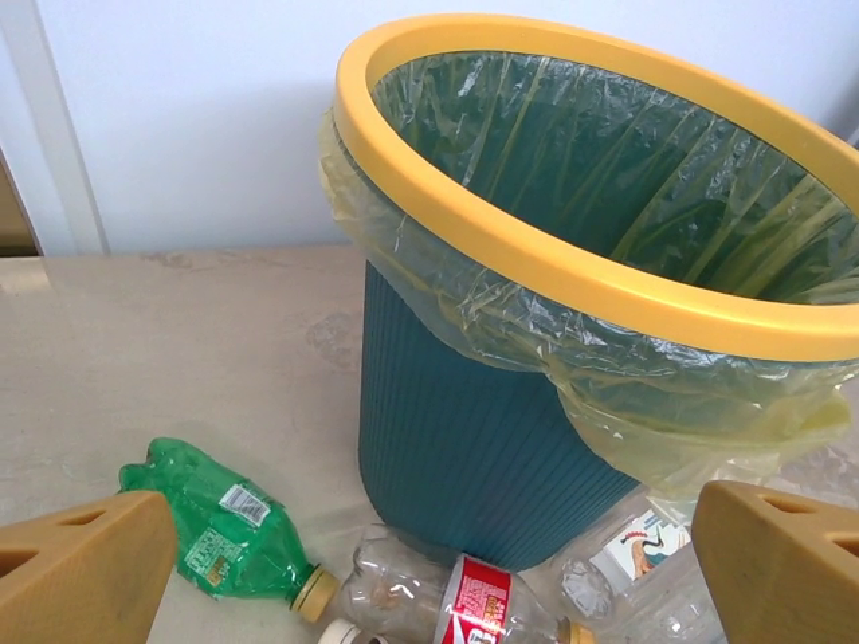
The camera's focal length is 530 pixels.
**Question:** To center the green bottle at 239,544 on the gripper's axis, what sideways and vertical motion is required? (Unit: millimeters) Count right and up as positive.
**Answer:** [-122, -207]

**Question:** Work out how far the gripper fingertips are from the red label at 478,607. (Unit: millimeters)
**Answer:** 255

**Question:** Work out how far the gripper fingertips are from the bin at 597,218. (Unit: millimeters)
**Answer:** 339

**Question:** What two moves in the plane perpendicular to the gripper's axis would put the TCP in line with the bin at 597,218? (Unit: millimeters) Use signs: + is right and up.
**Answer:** [126, -31]

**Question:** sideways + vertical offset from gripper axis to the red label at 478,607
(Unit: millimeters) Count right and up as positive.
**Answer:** [30, -216]

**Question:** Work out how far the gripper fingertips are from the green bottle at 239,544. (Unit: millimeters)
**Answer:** 293

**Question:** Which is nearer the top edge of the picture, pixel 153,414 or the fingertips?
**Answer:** pixel 153,414

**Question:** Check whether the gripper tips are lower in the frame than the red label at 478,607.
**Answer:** no

